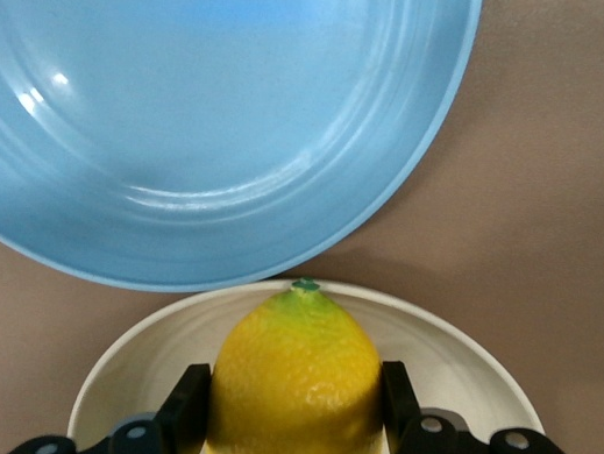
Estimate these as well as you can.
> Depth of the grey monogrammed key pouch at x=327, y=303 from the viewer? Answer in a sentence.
I'd need a view that shows the grey monogrammed key pouch, and this one doesn't.
> Along the viewing direction, how far away is pixel x=513, y=147? Answer in a sentence.
From where the picture was taken, pixel x=513, y=147 is about 6.0 inches away.
> What's the z-distance of pixel x=469, y=23 from the camera? Answer in a sentence.
The image puts pixel x=469, y=23 at a depth of 4.6 inches.
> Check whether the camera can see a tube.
no
> Point to a lemon.
x=295, y=383
> Calculate the distance from pixel x=450, y=349 to the beige plate at x=463, y=366. Answer in a sentence.
Between pixel x=450, y=349 and the beige plate at x=463, y=366, the distance is 0.4 inches.
